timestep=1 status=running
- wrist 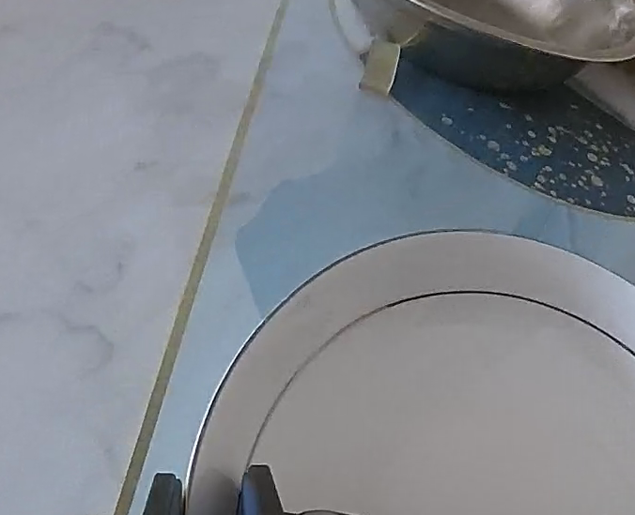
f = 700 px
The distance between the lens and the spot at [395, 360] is 186 millimetres.
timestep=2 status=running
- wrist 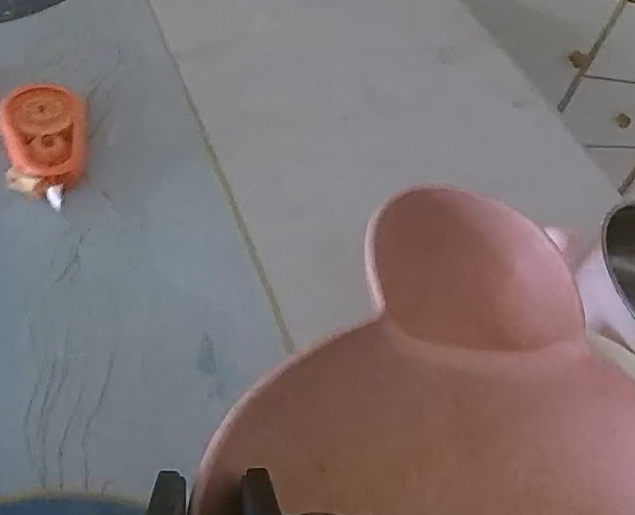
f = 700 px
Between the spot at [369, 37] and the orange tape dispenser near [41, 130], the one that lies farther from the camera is the spot at [369, 37].
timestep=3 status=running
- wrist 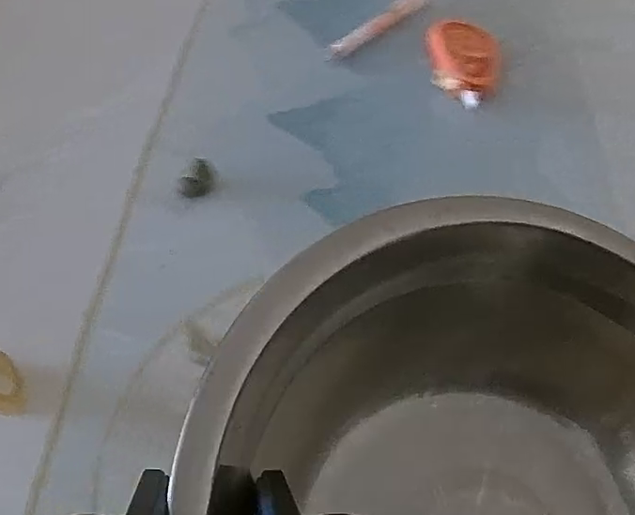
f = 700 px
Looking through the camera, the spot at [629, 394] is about 195 millimetres away.
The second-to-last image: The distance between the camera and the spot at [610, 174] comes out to 1152 millimetres.
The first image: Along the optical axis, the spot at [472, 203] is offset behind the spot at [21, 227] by 56 millimetres.
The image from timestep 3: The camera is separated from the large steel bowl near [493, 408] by 199 millimetres.
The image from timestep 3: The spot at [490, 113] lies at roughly 467 millimetres from the camera.
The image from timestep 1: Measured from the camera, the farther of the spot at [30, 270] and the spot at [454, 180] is the spot at [454, 180].
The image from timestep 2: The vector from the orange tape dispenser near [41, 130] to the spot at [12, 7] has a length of 166 millimetres.
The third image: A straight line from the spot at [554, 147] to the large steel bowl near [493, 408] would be 305 millimetres long.
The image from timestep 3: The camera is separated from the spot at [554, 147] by 457 millimetres.
